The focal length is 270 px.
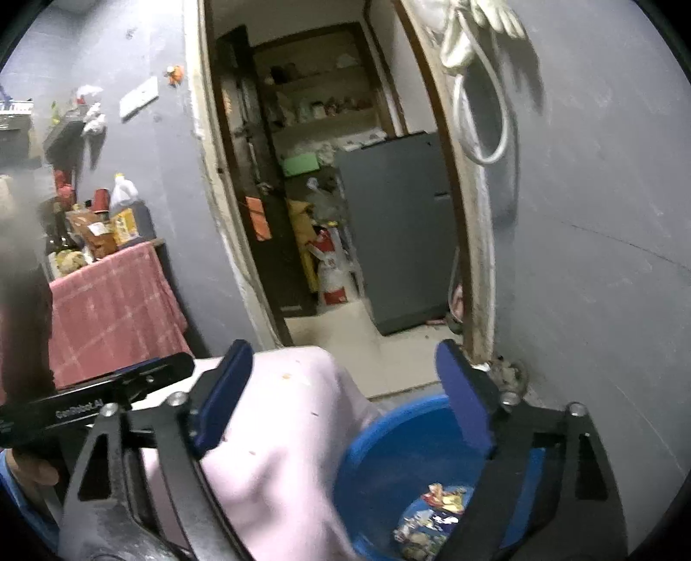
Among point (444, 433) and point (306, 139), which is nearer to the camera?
point (444, 433)

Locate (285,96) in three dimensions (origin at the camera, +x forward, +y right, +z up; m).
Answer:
(1.660, -0.420, 1.357)

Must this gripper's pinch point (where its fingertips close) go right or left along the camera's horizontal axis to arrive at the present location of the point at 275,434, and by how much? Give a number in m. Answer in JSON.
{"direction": "left", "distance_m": 0.069}

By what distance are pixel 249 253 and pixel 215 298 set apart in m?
0.180

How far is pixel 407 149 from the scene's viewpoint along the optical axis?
97.5cm

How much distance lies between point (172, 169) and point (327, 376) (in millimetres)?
720

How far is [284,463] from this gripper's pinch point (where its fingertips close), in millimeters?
166

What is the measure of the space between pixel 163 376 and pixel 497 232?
0.828 m

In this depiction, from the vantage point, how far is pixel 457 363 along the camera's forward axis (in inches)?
3.57

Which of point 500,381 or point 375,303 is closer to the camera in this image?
point 500,381

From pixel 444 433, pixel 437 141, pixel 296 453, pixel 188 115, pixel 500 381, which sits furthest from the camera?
pixel 437 141

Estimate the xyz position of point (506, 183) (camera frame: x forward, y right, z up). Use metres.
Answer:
(0.636, 0.489, 0.266)

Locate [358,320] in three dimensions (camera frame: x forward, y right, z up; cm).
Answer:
(147.2, 10.0, -26.0)

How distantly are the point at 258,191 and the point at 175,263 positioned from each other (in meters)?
0.851

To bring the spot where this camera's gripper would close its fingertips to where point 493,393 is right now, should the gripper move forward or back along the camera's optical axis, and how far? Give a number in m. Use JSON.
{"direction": "back", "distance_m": 0.058}

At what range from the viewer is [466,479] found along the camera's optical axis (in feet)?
1.134

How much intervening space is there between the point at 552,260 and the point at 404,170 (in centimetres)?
67.7

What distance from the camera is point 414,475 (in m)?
0.354

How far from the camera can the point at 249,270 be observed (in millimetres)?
760

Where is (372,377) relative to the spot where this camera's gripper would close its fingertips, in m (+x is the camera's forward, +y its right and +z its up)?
(0.884, 0.127, -0.382)

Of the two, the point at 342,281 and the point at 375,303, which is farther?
the point at 342,281

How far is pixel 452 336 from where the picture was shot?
1092mm

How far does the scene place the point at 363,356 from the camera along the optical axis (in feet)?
3.804

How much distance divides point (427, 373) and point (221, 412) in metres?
1.002

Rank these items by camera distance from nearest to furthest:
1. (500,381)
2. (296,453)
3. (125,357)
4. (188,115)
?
1. (296,453)
2. (125,357)
3. (188,115)
4. (500,381)

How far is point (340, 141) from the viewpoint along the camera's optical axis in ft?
5.908

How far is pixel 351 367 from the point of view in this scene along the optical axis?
110.8 centimetres
